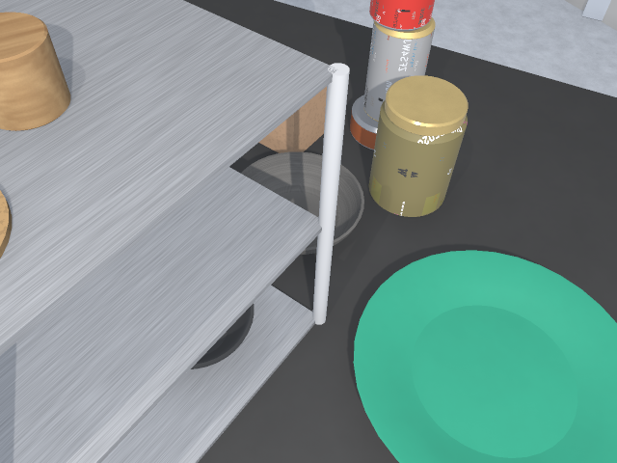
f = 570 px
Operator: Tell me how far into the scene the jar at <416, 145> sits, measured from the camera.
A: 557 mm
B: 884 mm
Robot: A
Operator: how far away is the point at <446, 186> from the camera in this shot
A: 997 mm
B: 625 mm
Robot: B
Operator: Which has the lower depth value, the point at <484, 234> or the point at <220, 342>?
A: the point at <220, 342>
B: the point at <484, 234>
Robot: A
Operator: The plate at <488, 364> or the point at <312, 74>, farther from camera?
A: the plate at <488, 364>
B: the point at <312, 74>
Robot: A
